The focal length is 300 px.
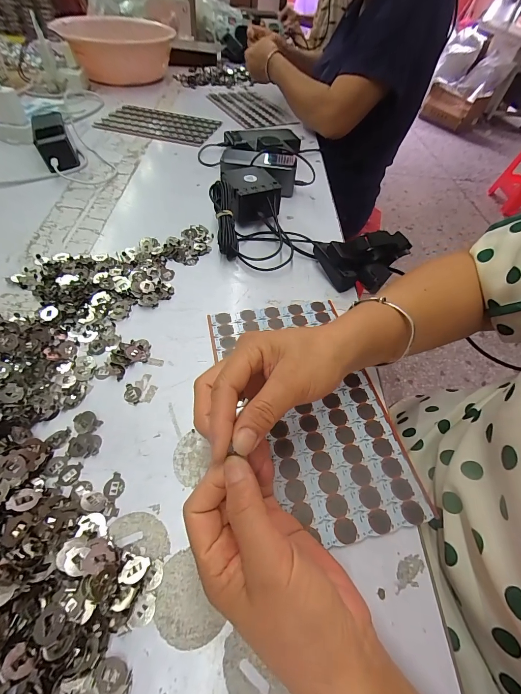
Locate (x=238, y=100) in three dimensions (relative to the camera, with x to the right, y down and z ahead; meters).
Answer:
(-0.060, -0.688, 0.837)

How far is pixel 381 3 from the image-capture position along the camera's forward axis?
51.5cm

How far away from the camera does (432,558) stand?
257 millimetres

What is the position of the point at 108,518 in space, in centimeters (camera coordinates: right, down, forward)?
(-11.7, 13.2, 23.2)

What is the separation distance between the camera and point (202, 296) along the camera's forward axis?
1.259 feet

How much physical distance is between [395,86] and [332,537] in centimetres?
79.4

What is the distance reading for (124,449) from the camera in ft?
0.869

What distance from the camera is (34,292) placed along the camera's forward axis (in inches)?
14.33

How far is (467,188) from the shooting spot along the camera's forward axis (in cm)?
222.6

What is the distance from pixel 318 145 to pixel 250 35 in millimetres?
429

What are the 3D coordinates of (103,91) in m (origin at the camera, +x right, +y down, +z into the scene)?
(-0.434, -0.706, 0.828)

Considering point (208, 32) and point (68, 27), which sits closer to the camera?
point (68, 27)

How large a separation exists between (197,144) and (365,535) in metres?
0.754

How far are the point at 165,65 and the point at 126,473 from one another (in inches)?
47.89

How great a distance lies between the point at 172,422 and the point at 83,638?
0.148 m

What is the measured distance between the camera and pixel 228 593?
159 mm

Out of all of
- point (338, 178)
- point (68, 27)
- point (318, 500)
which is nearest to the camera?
point (318, 500)

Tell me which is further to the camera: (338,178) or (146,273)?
(338,178)

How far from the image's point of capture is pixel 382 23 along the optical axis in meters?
0.531

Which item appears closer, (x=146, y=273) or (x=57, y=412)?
(x=57, y=412)

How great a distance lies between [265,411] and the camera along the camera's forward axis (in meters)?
0.194

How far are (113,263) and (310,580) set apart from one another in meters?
0.393

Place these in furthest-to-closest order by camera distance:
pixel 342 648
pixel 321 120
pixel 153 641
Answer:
pixel 321 120, pixel 153 641, pixel 342 648
